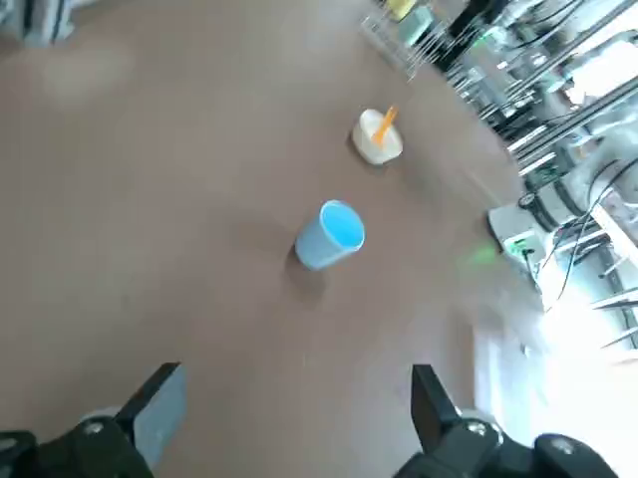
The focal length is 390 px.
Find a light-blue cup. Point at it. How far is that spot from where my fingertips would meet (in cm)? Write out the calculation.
Where the fingertips would meet: pixel (300, 369), depth ≈ 15.6 cm
Light-blue cup: pixel (322, 246), depth ≈ 53.2 cm
Forward = object depth − fingertip depth = 53.2 − 15.6 = 37.6 cm
Right of the fingertips ≈ 1.1 cm
Down from the fingertips ≈ -4.8 cm
Distance = √(forward² + right² + down²) = √(37.6² + 1.1² + (-4.8)²) = 37.9 cm
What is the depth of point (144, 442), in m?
0.112
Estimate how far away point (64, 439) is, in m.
0.095
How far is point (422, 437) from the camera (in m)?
0.123
